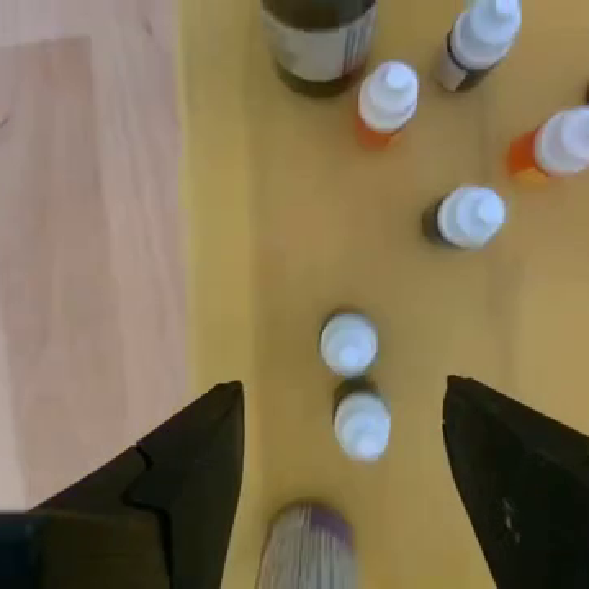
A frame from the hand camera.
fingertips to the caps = 4.7 centimeters
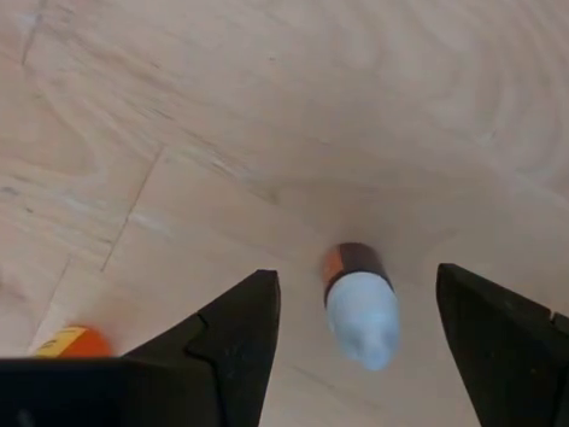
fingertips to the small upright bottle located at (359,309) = 1.1 centimeters
